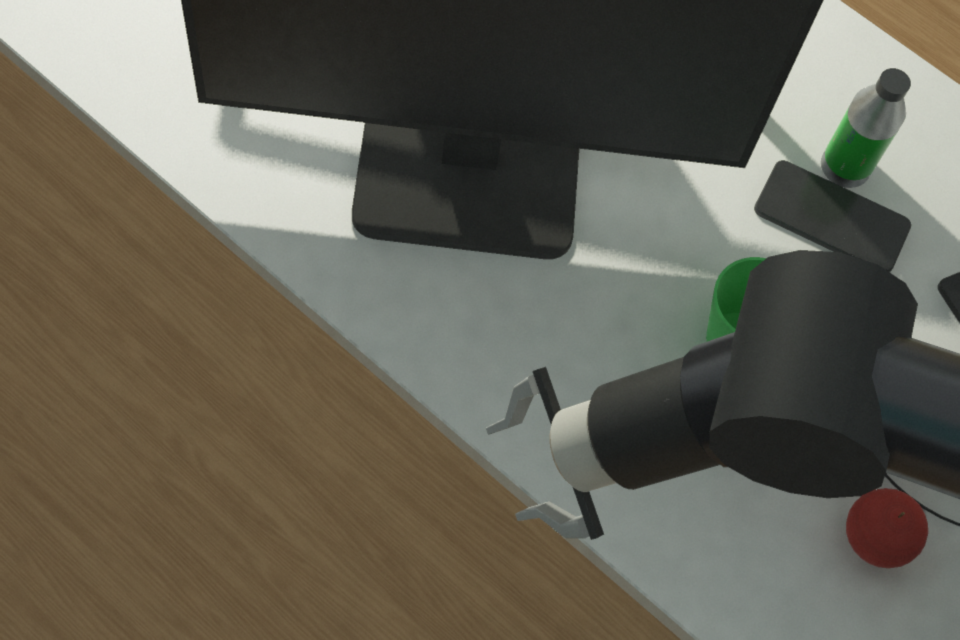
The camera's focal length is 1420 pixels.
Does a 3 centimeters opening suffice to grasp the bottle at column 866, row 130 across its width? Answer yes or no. no
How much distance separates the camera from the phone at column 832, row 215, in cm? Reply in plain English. About 144 centimeters from the camera.
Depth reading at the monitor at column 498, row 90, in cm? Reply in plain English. The camera is 129 centimeters from the monitor at column 498, row 90.
